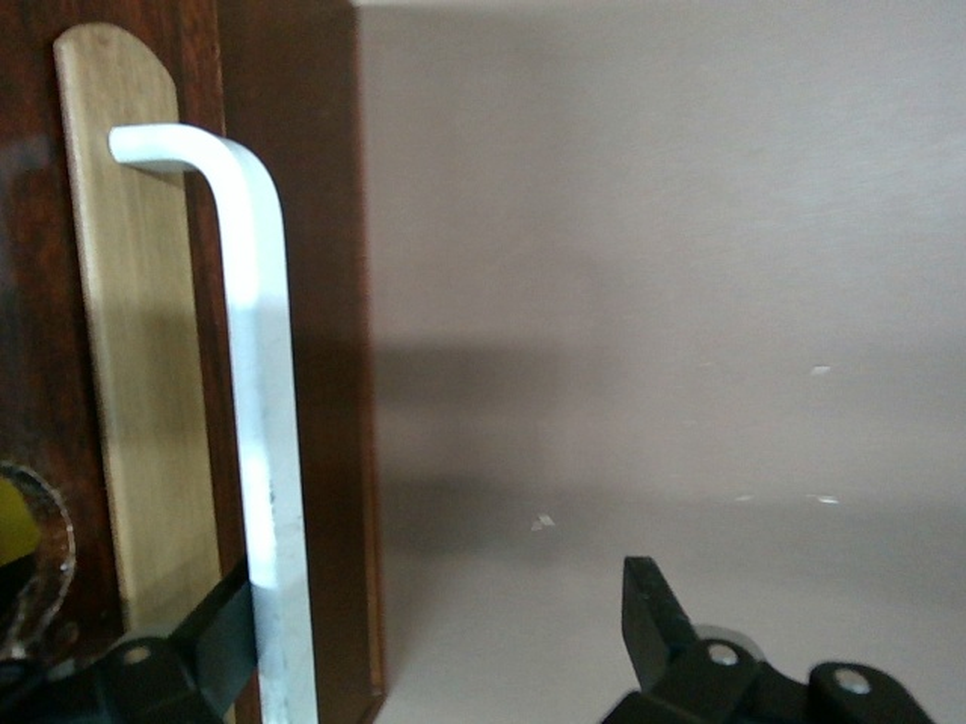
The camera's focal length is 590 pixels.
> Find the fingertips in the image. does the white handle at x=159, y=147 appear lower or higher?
In the image, the white handle at x=159, y=147 appears higher than the fingertips.
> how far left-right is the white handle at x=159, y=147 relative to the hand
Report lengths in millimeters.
Estimate: 60 mm left.
